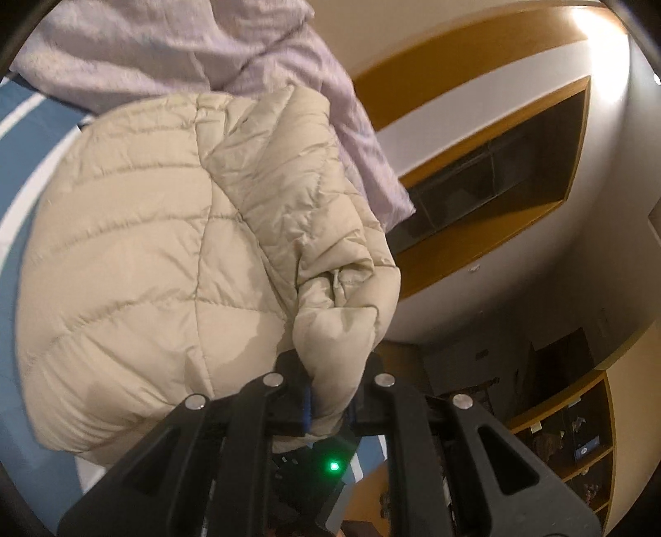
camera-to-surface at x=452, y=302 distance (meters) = 2.1
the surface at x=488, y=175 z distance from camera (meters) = 1.2
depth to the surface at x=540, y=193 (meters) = 1.2
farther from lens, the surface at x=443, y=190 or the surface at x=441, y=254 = surface at x=441, y=254
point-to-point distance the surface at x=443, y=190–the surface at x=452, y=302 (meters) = 1.2
